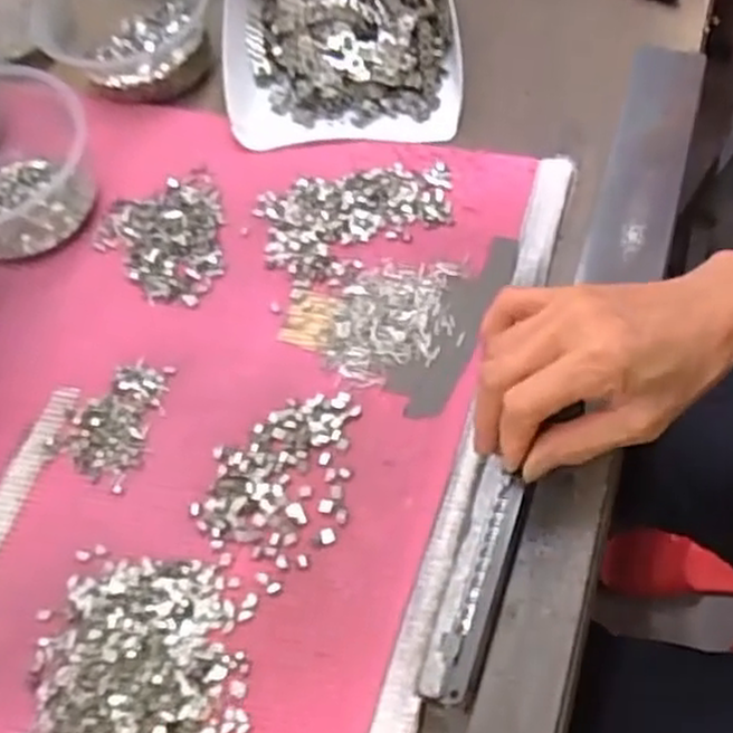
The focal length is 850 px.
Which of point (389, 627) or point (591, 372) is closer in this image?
point (591, 372)

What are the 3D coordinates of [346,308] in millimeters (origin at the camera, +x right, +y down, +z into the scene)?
(-7, -33, 489)

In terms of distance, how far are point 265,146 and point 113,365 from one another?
0.170 metres

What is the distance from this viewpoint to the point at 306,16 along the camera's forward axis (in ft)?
1.868

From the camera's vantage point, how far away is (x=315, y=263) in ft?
1.676

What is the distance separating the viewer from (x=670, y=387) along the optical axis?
0.353m

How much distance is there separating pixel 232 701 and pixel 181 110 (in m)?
0.377

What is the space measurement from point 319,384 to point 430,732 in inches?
7.18

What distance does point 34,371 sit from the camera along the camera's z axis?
51.8 cm

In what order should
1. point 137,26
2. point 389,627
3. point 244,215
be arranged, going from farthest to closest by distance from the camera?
point 137,26 > point 244,215 > point 389,627

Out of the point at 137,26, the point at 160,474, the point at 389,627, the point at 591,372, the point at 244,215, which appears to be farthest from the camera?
the point at 137,26

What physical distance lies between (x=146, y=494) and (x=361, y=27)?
321 mm

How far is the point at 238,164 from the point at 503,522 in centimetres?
29.8

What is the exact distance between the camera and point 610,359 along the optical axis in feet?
1.132

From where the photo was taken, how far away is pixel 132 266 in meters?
0.535

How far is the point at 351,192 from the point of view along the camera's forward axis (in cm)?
52.2

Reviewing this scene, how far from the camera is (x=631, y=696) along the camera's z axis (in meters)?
0.555

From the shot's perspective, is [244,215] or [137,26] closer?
[244,215]

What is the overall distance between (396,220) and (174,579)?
22.9 cm

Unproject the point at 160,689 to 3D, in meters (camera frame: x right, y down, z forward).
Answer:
(-0.085, 0.141, 0.406)

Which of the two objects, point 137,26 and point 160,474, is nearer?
point 160,474

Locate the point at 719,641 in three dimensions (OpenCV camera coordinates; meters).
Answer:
(0.439, 0.343, 0.998)

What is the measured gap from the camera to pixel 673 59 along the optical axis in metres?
0.540
